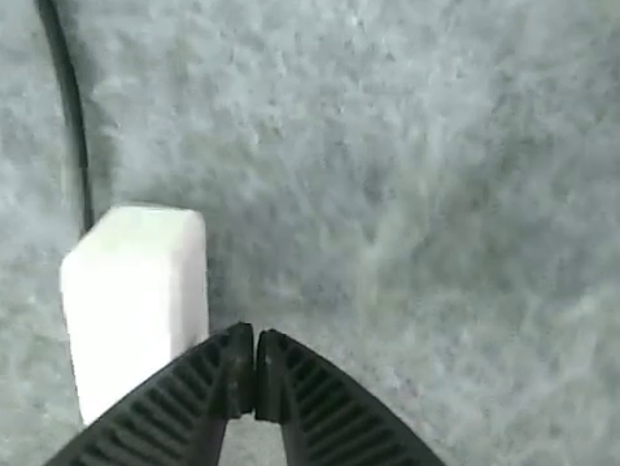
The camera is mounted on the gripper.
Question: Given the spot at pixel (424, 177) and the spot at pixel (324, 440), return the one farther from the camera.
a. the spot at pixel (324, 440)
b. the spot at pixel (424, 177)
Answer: b

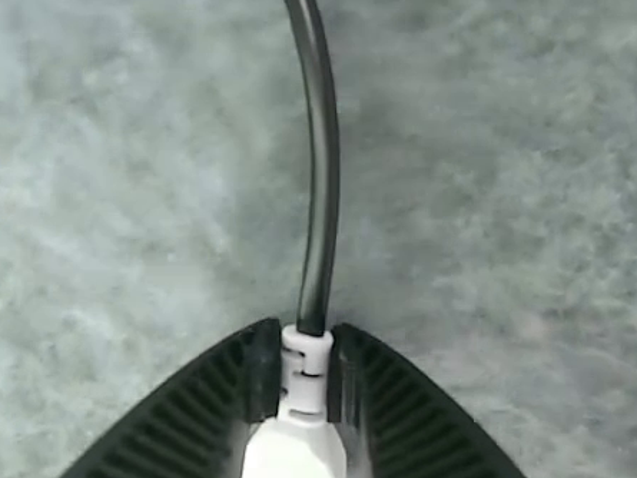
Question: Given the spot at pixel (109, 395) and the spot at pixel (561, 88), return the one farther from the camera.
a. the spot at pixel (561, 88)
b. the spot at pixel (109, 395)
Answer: b

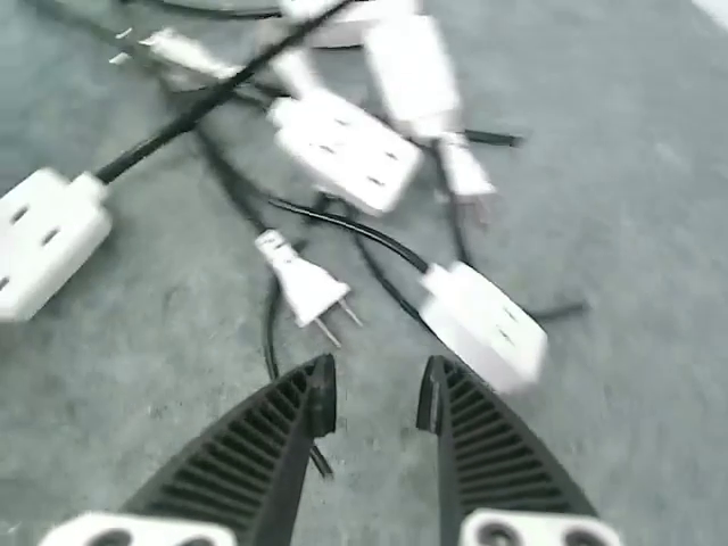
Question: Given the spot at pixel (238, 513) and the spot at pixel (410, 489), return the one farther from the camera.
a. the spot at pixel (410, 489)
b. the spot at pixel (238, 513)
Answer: a

